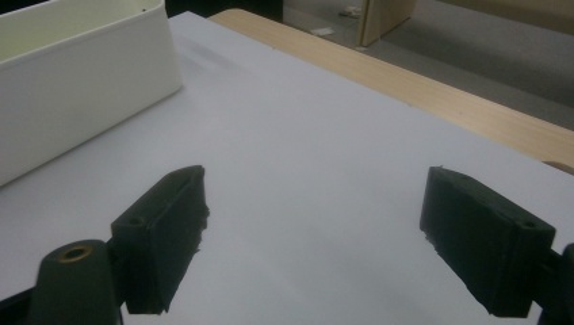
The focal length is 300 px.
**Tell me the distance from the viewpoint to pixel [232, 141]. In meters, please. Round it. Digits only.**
0.29

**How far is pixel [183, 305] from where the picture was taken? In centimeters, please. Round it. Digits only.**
19

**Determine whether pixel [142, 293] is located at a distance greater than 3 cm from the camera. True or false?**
true

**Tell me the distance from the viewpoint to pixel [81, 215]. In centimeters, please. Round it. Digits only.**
24

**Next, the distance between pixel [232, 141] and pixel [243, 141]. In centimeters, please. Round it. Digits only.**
1

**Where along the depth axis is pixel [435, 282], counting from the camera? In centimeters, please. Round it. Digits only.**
20

